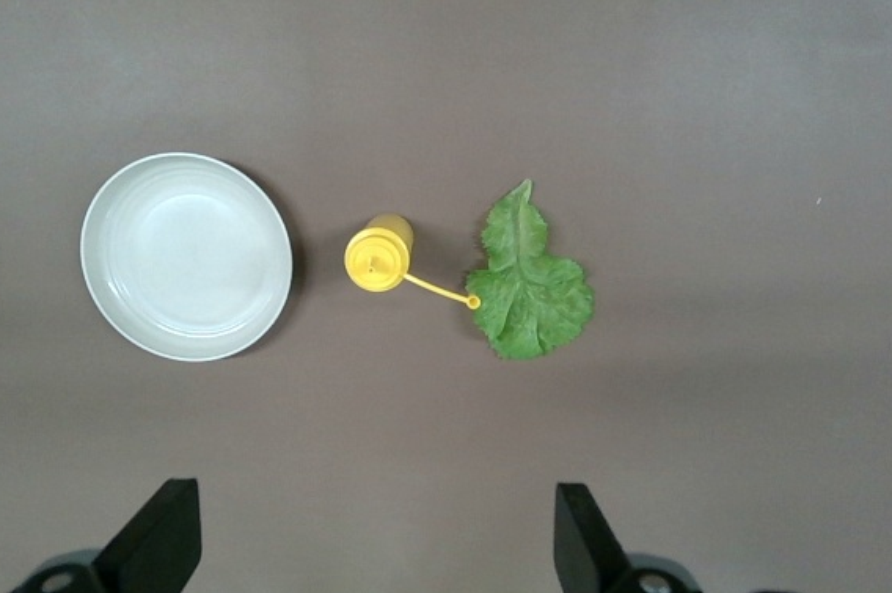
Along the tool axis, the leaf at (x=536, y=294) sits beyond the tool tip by 41 cm.
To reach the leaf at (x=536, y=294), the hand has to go right.
